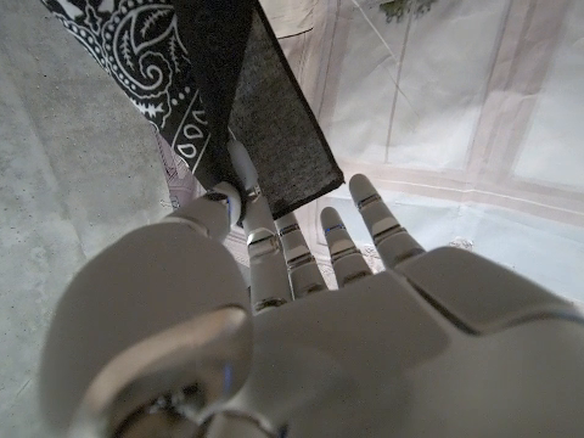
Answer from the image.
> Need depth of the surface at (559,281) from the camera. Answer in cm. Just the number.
30.9
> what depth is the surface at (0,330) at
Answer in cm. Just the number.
60.8
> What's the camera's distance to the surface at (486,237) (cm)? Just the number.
32.9
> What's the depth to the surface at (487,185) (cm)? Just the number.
29.5
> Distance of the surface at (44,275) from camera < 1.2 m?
Yes
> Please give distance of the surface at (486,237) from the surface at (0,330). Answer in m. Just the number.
0.995
